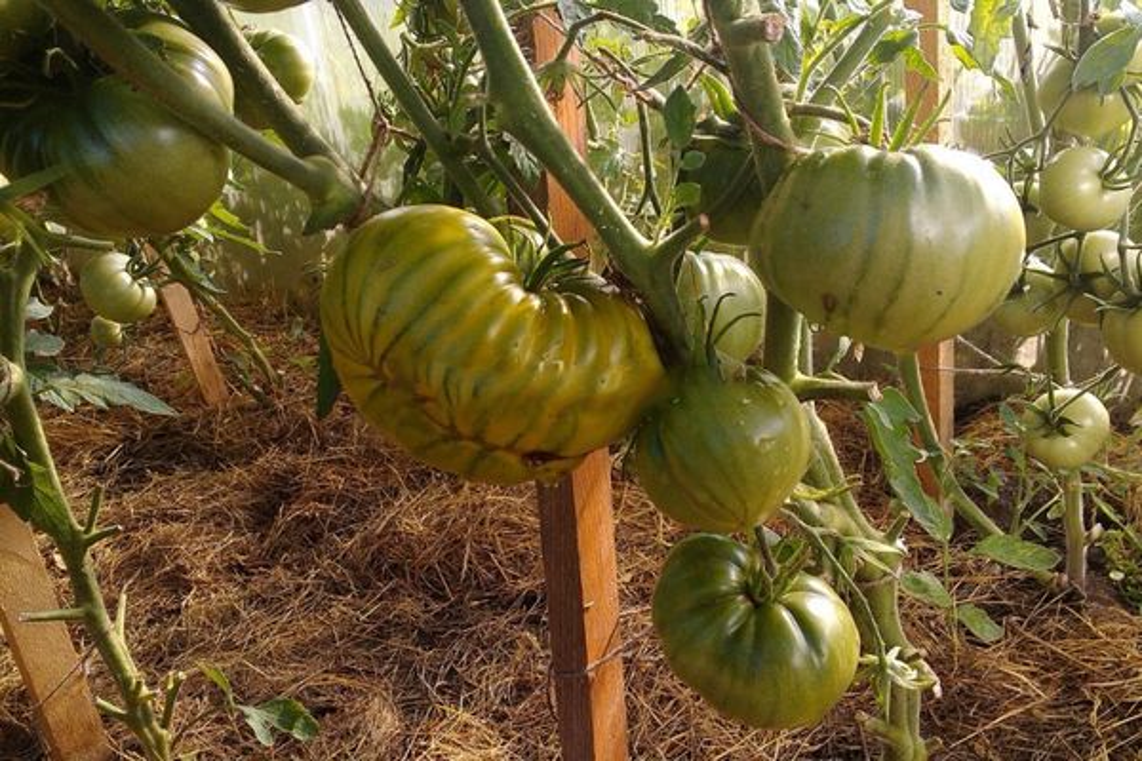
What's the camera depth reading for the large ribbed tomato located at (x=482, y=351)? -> That's 0.423m.
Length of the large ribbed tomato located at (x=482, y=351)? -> Somewhere around 0.119m.
